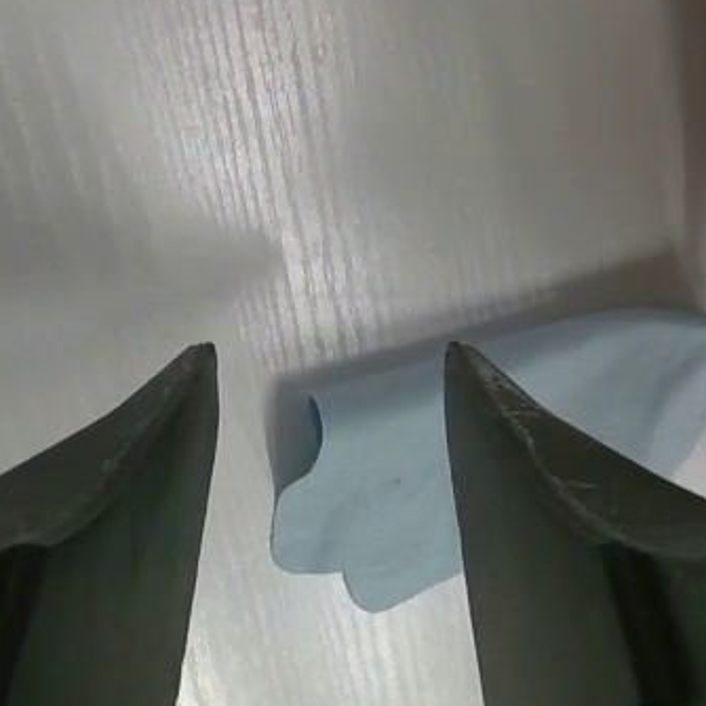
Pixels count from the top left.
### What's the distance from my viewpoint to the light-blue cloth near (639,378)?
about 224 mm

### Lateral shift needed to align the end effector with the light-blue cloth near (639,378)?
right: 87 mm

